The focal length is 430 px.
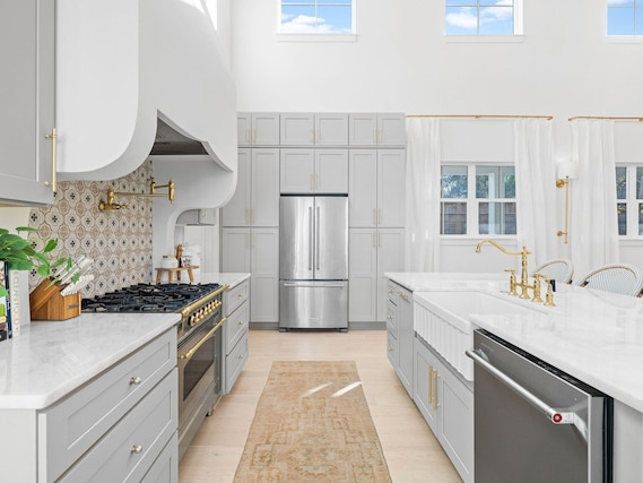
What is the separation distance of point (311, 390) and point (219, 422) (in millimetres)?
821

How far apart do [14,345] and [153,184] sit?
193cm

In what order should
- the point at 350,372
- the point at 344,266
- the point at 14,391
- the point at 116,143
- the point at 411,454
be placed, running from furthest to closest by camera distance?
the point at 344,266, the point at 350,372, the point at 411,454, the point at 116,143, the point at 14,391

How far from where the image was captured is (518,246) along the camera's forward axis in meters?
5.91

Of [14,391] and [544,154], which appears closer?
[14,391]

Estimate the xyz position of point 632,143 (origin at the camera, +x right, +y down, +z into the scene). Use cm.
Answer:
(432, -137, 601)

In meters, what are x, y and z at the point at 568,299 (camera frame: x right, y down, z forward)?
(1.17, 0.27, 2.04)

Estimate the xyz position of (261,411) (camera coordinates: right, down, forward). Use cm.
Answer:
(-41, 116, 292)

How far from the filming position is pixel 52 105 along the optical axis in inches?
56.3

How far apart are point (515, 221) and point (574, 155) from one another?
1.19 m

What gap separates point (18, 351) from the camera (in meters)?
1.22

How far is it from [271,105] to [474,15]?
10.5 feet

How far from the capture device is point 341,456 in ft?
7.64

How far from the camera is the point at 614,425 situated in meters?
0.88

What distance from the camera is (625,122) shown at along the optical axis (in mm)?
6001

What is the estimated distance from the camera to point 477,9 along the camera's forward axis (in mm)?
6231

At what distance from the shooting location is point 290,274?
5.32 meters

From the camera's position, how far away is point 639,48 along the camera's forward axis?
6.11m

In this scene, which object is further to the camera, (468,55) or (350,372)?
(468,55)

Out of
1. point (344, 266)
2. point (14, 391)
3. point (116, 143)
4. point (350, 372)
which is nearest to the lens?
point (14, 391)

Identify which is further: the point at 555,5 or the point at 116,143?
the point at 555,5

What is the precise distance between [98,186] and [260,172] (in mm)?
3145

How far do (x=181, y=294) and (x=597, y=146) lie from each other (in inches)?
235
